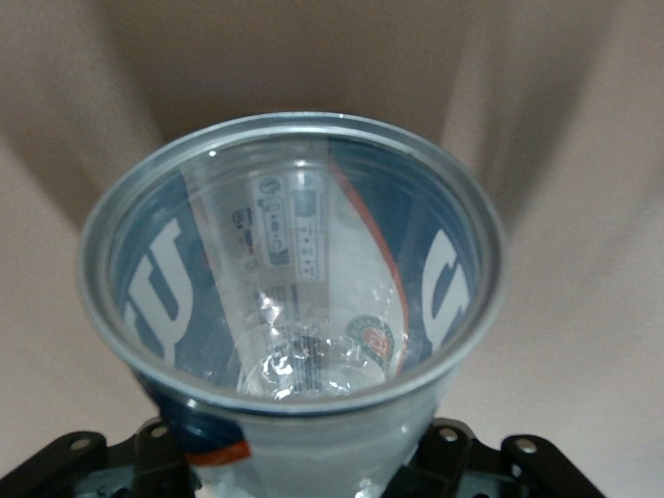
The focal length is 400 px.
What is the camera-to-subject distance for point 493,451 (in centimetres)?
11.3

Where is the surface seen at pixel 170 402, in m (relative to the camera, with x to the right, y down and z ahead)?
(-0.032, 0.029, 0.078)

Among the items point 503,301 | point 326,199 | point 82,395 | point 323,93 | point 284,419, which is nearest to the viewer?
point 284,419

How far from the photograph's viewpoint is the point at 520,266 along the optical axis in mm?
146

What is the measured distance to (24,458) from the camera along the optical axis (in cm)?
24.0

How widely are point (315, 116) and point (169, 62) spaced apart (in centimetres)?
3.8

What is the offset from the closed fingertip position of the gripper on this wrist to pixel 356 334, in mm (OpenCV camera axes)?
(19, -28, 4)

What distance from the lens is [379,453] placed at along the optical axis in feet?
0.299

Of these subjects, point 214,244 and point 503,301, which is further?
point 503,301

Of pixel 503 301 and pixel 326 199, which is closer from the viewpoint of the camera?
pixel 326 199

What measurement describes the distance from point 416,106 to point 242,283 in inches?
3.38

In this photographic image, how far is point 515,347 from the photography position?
7.46 inches

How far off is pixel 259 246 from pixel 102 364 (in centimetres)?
9.9

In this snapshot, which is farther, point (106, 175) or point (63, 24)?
point (106, 175)

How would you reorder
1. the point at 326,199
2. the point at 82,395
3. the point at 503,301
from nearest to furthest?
the point at 326,199, the point at 503,301, the point at 82,395

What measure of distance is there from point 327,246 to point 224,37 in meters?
0.073

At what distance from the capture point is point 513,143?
0.359 feet

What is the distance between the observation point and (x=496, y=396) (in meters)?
0.229

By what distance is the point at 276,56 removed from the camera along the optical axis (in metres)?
0.094

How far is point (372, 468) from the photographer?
95mm

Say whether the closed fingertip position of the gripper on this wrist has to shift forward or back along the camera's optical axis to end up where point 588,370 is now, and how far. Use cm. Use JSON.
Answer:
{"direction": "forward", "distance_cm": 5.0}

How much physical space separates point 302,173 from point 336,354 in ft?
0.288

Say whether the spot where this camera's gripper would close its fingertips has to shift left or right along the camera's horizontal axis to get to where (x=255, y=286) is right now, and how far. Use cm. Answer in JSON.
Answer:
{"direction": "left", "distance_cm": 1.9}

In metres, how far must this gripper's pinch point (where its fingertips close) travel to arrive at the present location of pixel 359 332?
0.036

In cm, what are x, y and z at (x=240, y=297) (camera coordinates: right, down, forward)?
(-3.6, 1.6, 15.1)

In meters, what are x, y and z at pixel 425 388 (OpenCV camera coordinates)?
(0.019, 0.029, 0.085)

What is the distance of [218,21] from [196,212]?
5.5 cm
